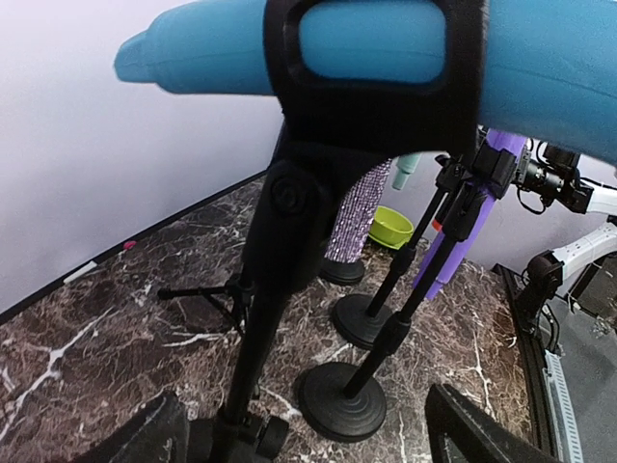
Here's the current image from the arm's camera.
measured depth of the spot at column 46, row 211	330 millimetres
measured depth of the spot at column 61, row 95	282 millimetres
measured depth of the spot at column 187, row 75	80 millimetres
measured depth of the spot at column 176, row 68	79 millimetres
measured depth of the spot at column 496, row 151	200 millimetres
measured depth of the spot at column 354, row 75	61 millimetres
